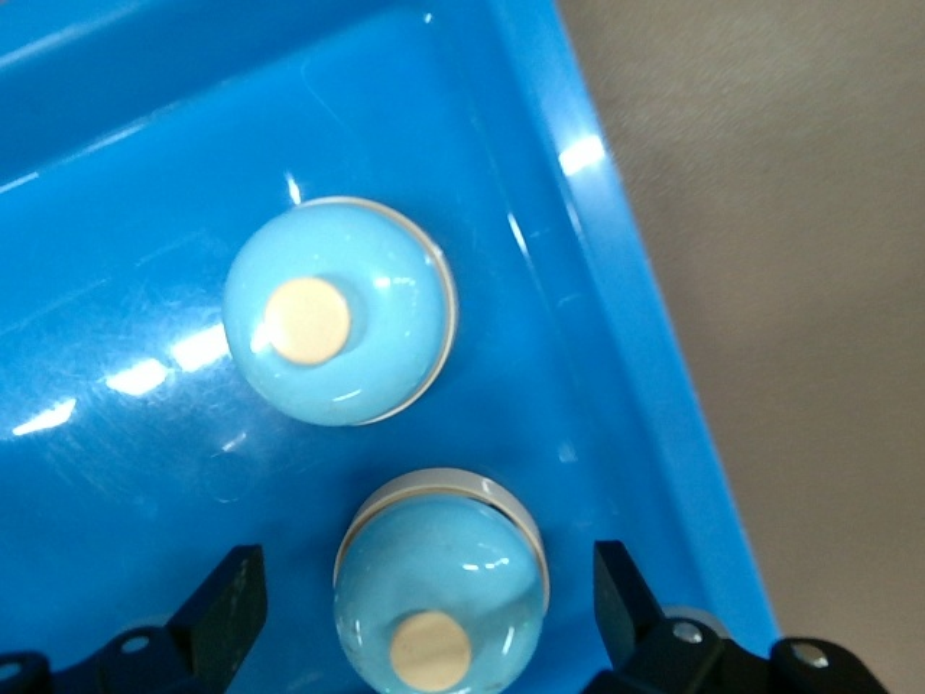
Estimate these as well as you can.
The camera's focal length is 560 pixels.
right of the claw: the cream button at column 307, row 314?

no

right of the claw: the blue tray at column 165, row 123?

no

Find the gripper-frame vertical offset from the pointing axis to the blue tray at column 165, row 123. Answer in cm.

12.5 up

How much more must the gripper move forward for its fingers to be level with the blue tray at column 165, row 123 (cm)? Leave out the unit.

1.4

